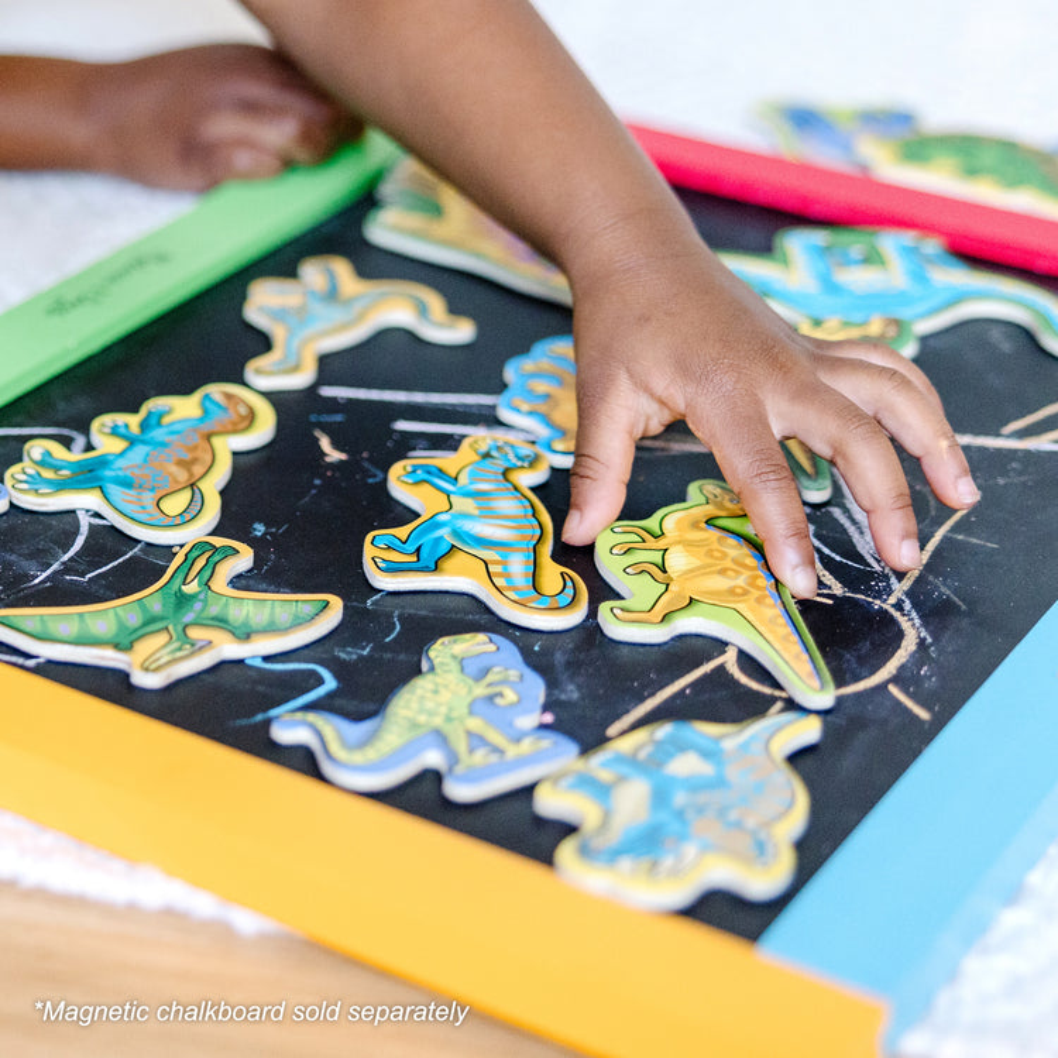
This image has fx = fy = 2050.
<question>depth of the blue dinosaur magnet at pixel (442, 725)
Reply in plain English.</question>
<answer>The range from the camera to the blue dinosaur magnet at pixel (442, 725) is 46.0cm.</answer>
